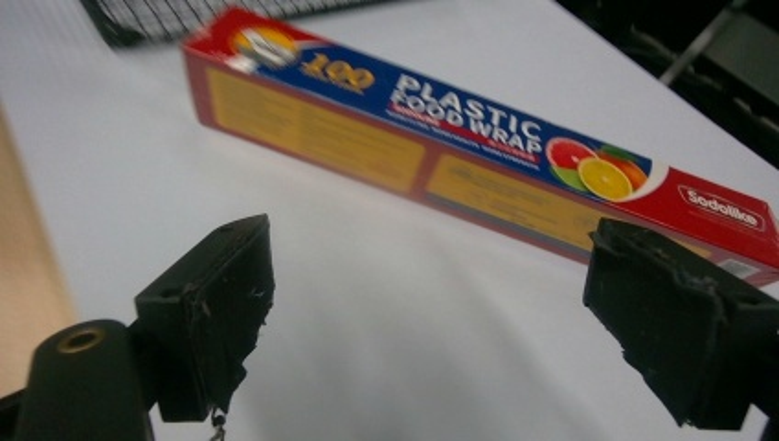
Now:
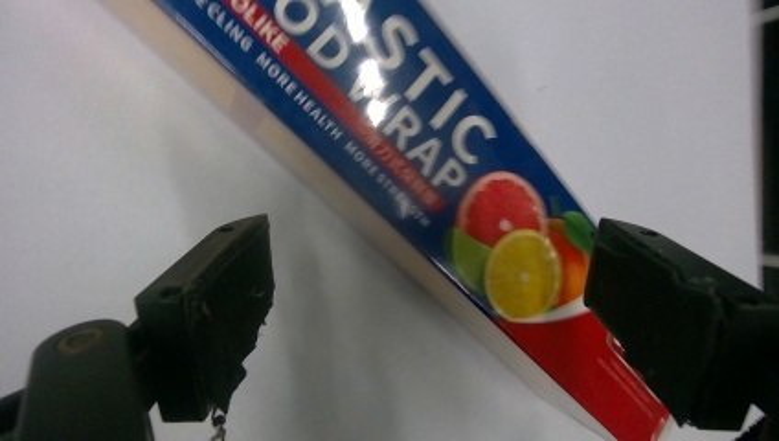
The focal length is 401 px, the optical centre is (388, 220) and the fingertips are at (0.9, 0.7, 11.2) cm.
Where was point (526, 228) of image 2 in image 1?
[587, 158]
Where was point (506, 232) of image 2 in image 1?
[579, 162]
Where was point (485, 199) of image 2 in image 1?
[556, 151]
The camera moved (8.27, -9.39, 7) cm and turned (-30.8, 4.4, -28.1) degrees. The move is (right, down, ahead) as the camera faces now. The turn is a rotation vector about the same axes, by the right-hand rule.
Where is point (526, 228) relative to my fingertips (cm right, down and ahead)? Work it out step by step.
Match in image 1: (587, 158)
Lens distortion: small
Without the rotation = (587, 158) rotated by (30.8, -4.4, 28.1) degrees = (645, 33)
Shift in y = 33 − 228 = -195 px
Pixels from centre = 33 − 220 = -187 px
Depth = (focal length × move down − pixels from centre × move ahead) ÷ shift = (401 × (-9.39) − (-187) × 7) ÷ (-195) = (-3765.39 − (-1309)) ÷ (-195) = -2456.39 ÷ (-195) = 12.6 cm
Right of the camera = (x − centre x) × depth ÷ focal length = (526 − 388) × 12.6 ÷ 401 = 4.3 cm
Down from the camera = (y − centre y) × depth ÷ focal length = (228 − 220) × 12.6 ÷ 401 = 0.3 cm
Offset = (right, down, depth) − fingertips = (4.3, 0.3, 12.6) − (0.9, 0.7, 11.2) = (3.4, -0.4, 1.4) cm
Is that point where the fingertips would close? maybe
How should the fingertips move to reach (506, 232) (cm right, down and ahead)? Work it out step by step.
Match in image 1: (579, 162)
Lens distortion: small
Without the rotation = (579, 162) rotated by (30.8, -4.4, 28.1) degrees = (635, 33)
Shift in y = 33 − 232 = -199 px
Pixels from centre = 33 − 220 = -187 px
Depth = (focal length × move down − pixels from centre × move ahead) ÷ shift = (401 × (-9.39) − (-187) × 7) ÷ (-199) = (-3765.39 − (-1309)) ÷ (-199) = -2456.39 ÷ (-199) = 12.3 cm
Right of the camera = (x − centre x) × depth ÷ focal length = (506 − 388) × 12.3 ÷ 401 = 3.6 cm
Down from the camera = (y − centre y) × depth ÷ focal length = (232 − 220) × 12.3 ÷ 401 = 0.4 cm
Offset = (right, down, depth) − fingertips = (3.6, 0.4, 12.3) − (0.9, 0.7, 11.2) = (2.7, -0.3, 1.1) cm
Is that point where the fingertips would close? maybe
